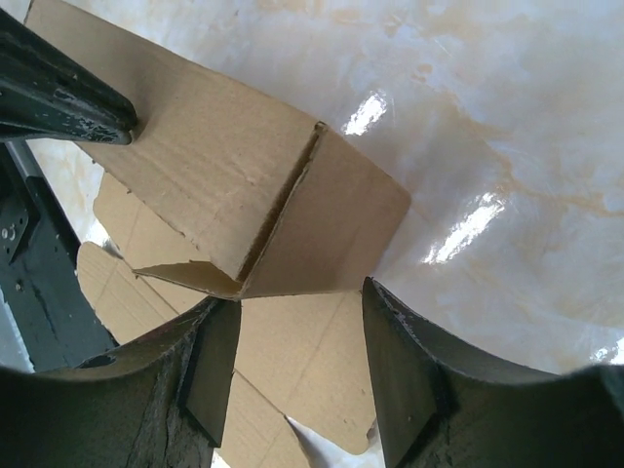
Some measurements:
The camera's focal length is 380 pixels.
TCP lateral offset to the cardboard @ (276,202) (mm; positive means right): -6
